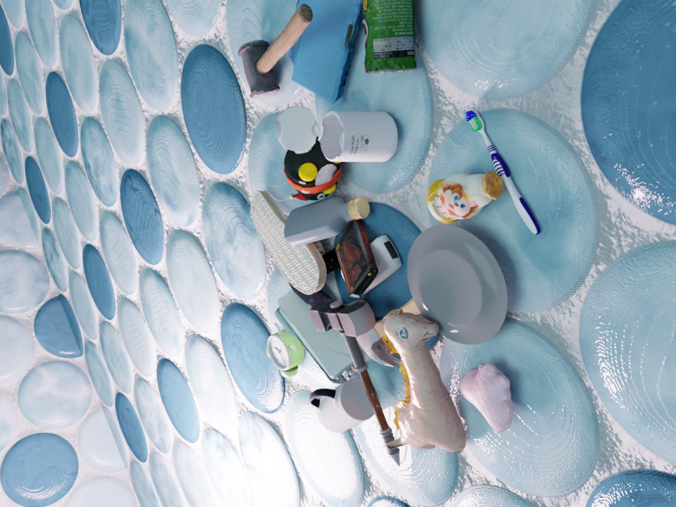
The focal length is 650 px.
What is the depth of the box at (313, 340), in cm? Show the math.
Edges: (283, 295), (347, 372)
True span across the view ≈ 19.3 cm
Apparent span = sqrt((347 - 283)^2 + (372 - 295)^2) = 100 px
Distance from the camera = focal length * true span / apparent span = 650 * 19.3 / 100 = 125.5 cm
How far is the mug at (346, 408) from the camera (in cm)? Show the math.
Edges: (318, 417), (368, 396)
True span across the view ≈ 9.9 cm
Apparent span = sqrt((368 - 318)^2 + (417 - 396)^2) = 54 px
Distance from the camera = focal length * true span / apparent span = 650 * 9.9 / 54 = 119.2 cm
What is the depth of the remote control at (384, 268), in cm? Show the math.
Edges: (350, 295), (400, 256)
True span across the view ≈ 10.7 cm
Apparent span = sqrt((400 - 350)^2 + (295 - 256)^2) = 63 px
Distance from the camera = focal length * true span / apparent span = 650 * 10.7 / 63 = 110.4 cm
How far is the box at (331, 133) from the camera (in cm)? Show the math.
Edges: (279, 131), (398, 139)
True span across the view ≈ 17.8 cm
Apparent span = sqrt((398 - 279)^2 + (139 - 131)^2) = 119 px
Distance from the camera = focal length * true span / apparent span = 650 * 17.8 / 119 = 97.2 cm
